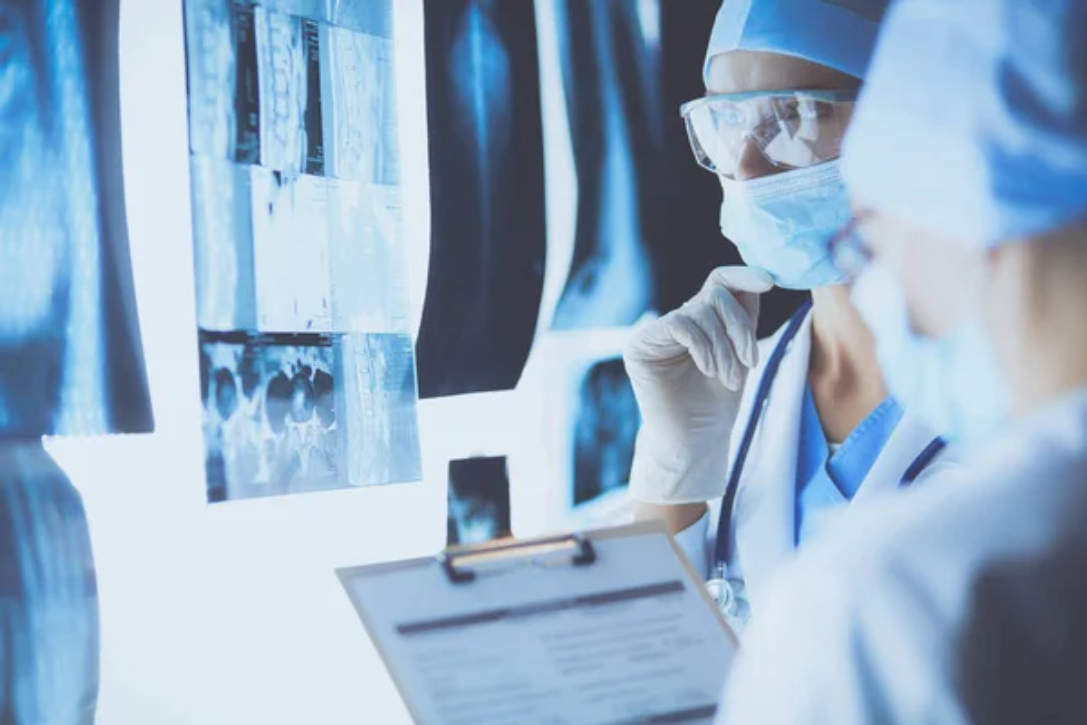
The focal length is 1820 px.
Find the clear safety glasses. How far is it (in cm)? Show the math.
Pixel: (769, 129)
Endpoints: (687, 135), (848, 122)
Size in pixels = √((848 − 687)² + (135 − 122)²) = 162 px
True size ≈ 14.4 cm
Distance from the camera = focal length × true size ÷ size in pixels = 1820 × 14.4 ÷ 162 = 161.8 cm
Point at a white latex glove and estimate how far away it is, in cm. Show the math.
Pixel: (692, 386)
Endpoints: (660, 502), (727, 267)
Size in pixels = √((727 − 660)² + (502 − 267)²) = 244 px
True size ≈ 22.9 cm
Distance from the camera = focal length × true size ÷ size in pixels = 1820 × 22.9 ÷ 244 = 170.8 cm
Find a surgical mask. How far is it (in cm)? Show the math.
Pixel: (935, 363)
Endpoints: (857, 280), (995, 430)
Size in pixels = √((995 − 857)² + (430 − 280)²) = 204 px
True size ≈ 12.4 cm
Distance from the camera = focal length × true size ÷ size in pixels = 1820 × 12.4 ÷ 204 = 110.6 cm
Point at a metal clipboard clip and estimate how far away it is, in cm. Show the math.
Pixel: (519, 555)
Endpoints: (441, 564), (593, 548)
Size in pixels = √((593 − 441)² + (564 − 548)²) = 153 px
True size ≈ 10.5 cm
Distance from the camera = focal length × true size ÷ size in pixels = 1820 × 10.5 ÷ 153 = 124.9 cm
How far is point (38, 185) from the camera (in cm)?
138.0
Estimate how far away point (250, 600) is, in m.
1.486
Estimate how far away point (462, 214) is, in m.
1.712
